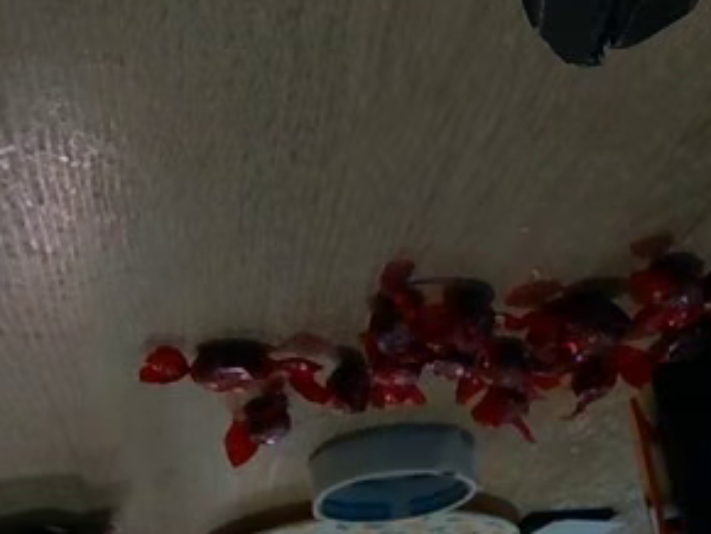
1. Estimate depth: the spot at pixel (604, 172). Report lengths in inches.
10.6 in, roughly.
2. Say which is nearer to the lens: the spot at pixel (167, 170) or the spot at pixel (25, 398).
The spot at pixel (167, 170) is in front.
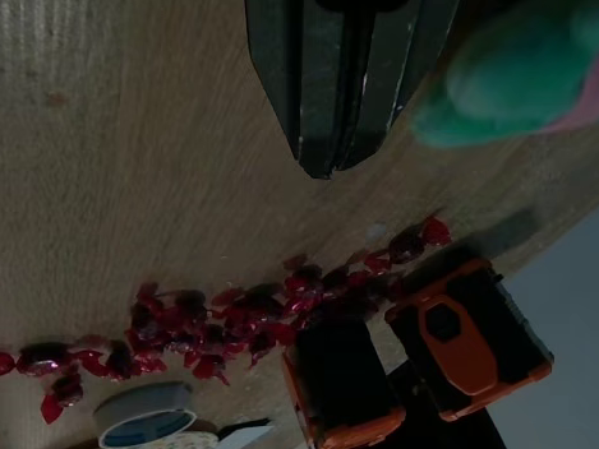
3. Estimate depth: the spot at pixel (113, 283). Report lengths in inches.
9.6 in, roughly.
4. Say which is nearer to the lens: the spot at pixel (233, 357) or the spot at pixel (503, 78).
The spot at pixel (503, 78) is in front.
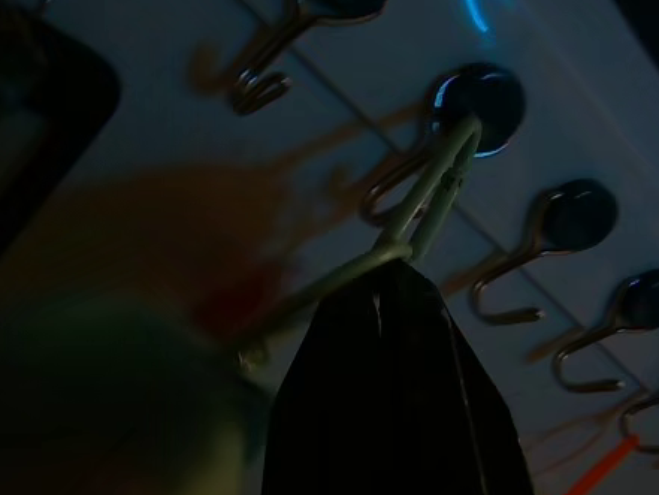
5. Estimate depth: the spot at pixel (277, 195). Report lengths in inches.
5.5 in, roughly.
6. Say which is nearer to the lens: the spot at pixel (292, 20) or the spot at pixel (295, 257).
The spot at pixel (292, 20) is in front.
